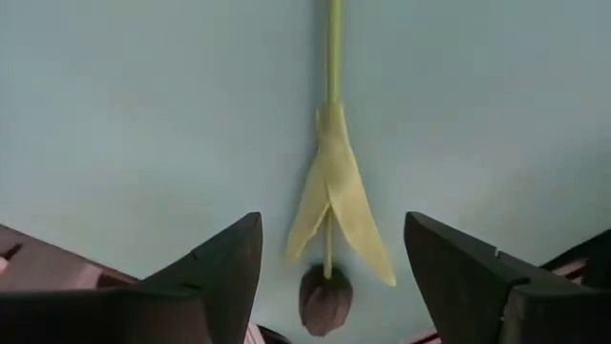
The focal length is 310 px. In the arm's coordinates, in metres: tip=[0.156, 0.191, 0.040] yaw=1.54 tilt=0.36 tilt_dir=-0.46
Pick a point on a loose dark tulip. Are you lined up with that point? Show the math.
Loose dark tulip: at (326, 296)
Where the gripper would land: (350, 147)
Offset right in the image ≈ -0.005 m
Offset up in the image ≈ -0.114 m
Image right, in the arm's axes = (cos(yaw), sin(yaw)) = (cos(1.54), sin(1.54)) = (0.031, 1.000)
Image up, in the arm's axes = (-sin(yaw), cos(yaw)) = (-1.000, 0.031)
Move = offset right × image right + offset up × image up = -0.005 × (0.031, 1.000) + (-0.114) × (-1.000, 0.031) = (0.114, -0.009) m
New position = tip + move = (0.156, 0.191) + (0.114, -0.009) = (0.270, 0.182) m
Distance to move = √(0.114² + (-0.009)²) = 0.114 m
Lined up (within 0.02 m)? 0.114 ≥ 0.02, so no
